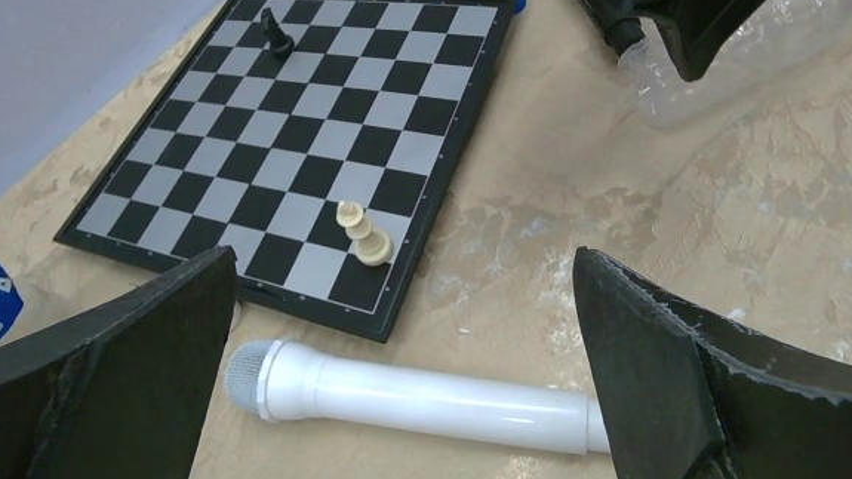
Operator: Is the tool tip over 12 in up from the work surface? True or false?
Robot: false
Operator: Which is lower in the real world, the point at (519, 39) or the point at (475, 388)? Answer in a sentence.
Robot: It's the point at (519, 39).
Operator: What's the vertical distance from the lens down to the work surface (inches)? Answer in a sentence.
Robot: It's 13.9 in up.
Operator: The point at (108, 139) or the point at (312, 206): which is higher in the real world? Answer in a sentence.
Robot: It's the point at (312, 206).
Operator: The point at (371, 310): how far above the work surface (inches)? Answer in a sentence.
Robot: Its height is 0.8 in.
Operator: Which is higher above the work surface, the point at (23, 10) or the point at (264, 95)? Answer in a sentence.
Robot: The point at (23, 10) is higher.
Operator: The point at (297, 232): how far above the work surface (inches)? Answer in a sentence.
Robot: It's 0.8 in up.
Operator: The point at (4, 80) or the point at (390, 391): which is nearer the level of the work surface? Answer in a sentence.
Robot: It's the point at (390, 391).
